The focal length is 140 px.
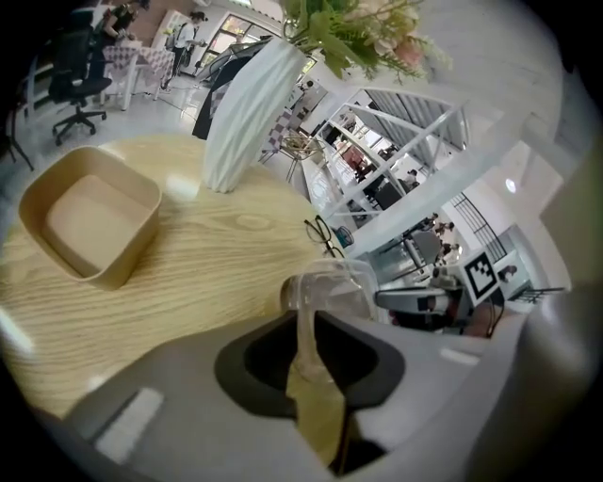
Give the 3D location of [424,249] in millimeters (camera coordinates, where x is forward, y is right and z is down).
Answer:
(1466, 1479, 107)

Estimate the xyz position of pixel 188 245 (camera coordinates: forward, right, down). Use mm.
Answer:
(134, -132, 5)

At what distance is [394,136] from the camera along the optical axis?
1.377 meters

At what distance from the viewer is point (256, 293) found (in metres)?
0.161

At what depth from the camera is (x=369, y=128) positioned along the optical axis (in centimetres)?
202.4

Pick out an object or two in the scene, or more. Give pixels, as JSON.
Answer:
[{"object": "lidded box", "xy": [331, 285]}]

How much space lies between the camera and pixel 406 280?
234.3cm

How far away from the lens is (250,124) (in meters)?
0.126

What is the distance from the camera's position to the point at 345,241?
149.5cm

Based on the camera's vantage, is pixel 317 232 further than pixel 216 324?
Yes

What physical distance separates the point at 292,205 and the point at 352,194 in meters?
1.068

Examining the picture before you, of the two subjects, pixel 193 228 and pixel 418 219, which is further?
pixel 418 219

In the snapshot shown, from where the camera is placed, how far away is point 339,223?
1787mm

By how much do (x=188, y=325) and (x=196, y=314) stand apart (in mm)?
12

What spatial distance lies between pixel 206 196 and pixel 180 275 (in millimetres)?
120

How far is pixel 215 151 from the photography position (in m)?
0.146

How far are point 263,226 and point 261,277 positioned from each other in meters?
0.085

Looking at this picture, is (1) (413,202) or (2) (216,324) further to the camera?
(1) (413,202)
